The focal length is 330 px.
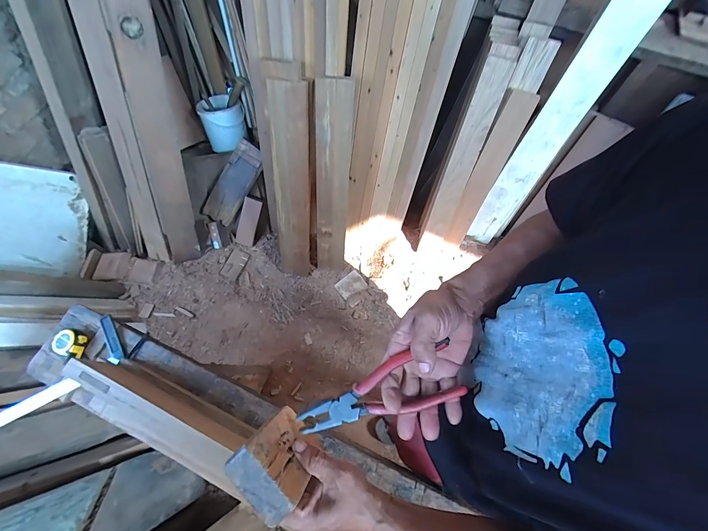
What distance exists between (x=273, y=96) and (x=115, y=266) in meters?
1.015

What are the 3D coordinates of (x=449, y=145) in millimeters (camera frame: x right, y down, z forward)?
(396, -497, 1369)

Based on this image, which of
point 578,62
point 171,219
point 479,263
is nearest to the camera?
point 479,263

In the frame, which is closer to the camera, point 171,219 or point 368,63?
point 368,63

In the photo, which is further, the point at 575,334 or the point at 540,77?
the point at 540,77

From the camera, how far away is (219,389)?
75.3cm

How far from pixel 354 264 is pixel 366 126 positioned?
2.027ft

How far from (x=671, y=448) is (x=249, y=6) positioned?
1143 mm

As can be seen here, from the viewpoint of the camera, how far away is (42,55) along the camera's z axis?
1006 millimetres

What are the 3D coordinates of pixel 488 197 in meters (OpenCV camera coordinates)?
(0.573, -0.292, 1.415)

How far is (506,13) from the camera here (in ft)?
3.730

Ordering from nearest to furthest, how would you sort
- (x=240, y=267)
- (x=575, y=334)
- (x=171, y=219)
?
(x=575, y=334), (x=171, y=219), (x=240, y=267)

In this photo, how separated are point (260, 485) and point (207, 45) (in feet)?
4.854

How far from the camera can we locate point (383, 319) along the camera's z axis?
55.24 inches

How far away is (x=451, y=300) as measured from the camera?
387mm

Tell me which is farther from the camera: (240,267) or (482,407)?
(240,267)

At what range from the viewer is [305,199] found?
1243 mm

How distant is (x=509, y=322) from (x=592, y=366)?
10.1 cm

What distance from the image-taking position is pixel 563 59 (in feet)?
3.728

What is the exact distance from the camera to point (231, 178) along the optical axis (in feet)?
4.473

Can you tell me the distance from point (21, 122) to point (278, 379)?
1.316 meters

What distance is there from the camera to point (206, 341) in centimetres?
135.2

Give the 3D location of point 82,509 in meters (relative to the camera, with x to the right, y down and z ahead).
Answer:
(-0.640, 0.576, 0.780)
